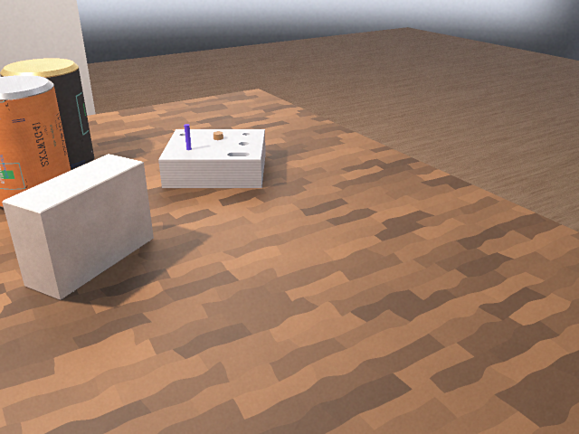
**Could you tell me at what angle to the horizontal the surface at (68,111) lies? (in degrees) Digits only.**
90

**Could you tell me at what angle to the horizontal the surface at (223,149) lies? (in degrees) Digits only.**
1

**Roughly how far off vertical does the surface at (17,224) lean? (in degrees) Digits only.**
0

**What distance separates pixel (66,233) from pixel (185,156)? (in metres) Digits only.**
0.191

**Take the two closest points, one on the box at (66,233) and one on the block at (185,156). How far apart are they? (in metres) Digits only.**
0.088

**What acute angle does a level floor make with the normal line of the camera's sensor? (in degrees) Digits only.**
27

